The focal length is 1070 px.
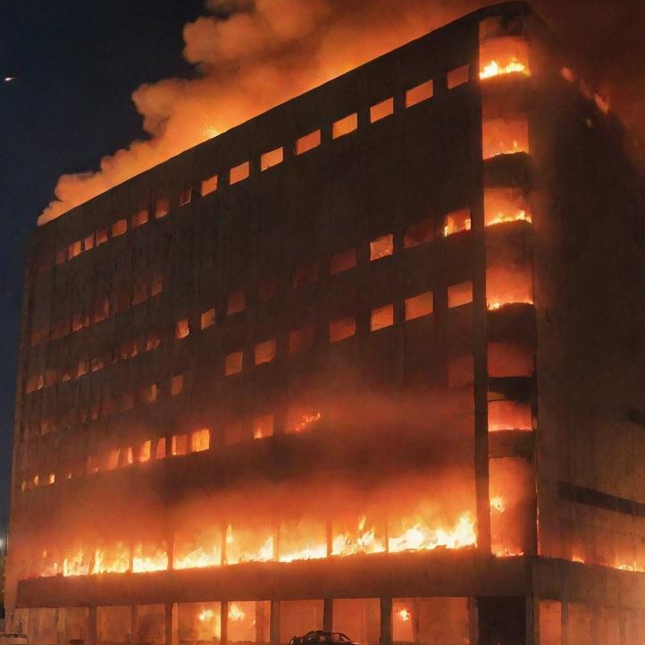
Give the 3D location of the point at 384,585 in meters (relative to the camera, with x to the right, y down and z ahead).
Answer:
(3.12, 13.22, 53.87)

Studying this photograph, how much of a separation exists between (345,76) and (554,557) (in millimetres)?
30100

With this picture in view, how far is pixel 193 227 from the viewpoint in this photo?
72.8 m

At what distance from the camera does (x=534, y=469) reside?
1998 inches

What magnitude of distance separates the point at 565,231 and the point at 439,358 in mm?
10276

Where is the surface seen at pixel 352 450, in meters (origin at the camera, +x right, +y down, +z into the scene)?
(1.62, 6.93, 57.95)

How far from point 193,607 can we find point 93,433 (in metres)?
17.4

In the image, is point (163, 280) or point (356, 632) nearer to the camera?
point (356, 632)

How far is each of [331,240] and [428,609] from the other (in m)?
21.2

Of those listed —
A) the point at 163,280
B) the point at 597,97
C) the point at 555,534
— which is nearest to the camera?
the point at 555,534

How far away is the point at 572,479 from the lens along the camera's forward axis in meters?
54.2

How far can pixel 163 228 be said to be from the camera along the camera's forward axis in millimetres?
75715

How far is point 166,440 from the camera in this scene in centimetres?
7188

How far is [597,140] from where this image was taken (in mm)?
62415

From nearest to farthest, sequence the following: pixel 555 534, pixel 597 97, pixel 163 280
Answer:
pixel 555 534
pixel 597 97
pixel 163 280

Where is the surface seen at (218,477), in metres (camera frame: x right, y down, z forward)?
(-6.46, 9.62, 66.70)

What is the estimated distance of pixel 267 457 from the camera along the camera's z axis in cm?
6315

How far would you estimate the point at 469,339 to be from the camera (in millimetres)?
52946

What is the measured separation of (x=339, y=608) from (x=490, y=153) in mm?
25520

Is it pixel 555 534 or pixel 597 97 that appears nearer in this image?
pixel 555 534

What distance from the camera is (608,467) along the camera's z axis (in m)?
58.6

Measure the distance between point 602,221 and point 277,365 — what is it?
20.8 metres

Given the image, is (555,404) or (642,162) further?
(642,162)
